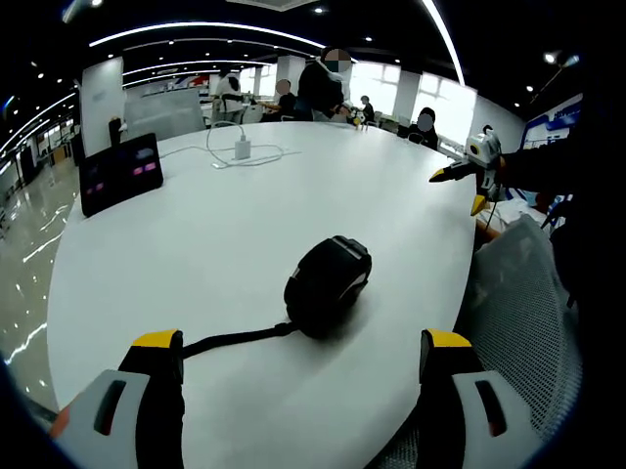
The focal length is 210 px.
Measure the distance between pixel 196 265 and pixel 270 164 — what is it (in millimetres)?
386

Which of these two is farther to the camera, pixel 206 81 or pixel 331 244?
pixel 206 81

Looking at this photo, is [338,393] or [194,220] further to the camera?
[194,220]

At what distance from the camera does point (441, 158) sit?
1228 millimetres

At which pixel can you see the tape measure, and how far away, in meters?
(329,281), 0.155 meters

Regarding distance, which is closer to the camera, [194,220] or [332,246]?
[332,246]

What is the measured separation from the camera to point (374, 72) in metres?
4.060

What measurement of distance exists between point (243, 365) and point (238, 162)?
0.511m

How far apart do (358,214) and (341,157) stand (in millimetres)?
375

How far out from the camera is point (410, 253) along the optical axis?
320mm

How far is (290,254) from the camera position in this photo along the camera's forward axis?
0.283 meters

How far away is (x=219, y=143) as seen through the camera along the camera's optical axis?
2.257 ft

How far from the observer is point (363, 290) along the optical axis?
0.817 ft

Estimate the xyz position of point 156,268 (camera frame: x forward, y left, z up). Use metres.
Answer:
(0.222, 0.205, -0.040)

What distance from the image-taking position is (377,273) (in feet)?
0.906

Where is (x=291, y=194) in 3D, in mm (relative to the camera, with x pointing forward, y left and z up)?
(416, 34, 89)

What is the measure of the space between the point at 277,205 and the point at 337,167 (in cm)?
30.0

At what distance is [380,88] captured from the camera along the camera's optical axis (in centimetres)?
419.1
